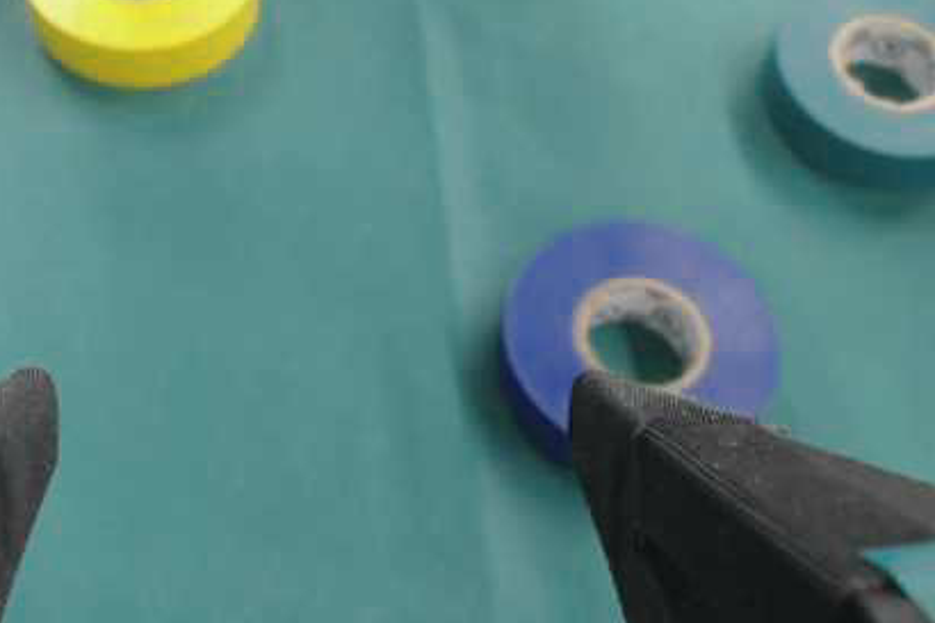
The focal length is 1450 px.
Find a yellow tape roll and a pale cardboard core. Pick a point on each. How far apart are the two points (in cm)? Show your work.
Yellow tape roll: at (122, 37), depth: about 43.9 cm
Pale cardboard core: at (892, 65), depth: about 46.0 cm
Gap in the image plane: about 24.2 cm
Depth gap = 46.0 - 43.9 = 2.1 cm
Straight-line distance = sqrt(gap in the image plane^2 + depth gap^2) = sqrt(24.2^2 + 2.1^2) = 24.3 cm
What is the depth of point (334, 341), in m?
0.412
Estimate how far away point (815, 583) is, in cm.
10.3
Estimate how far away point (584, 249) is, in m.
0.409
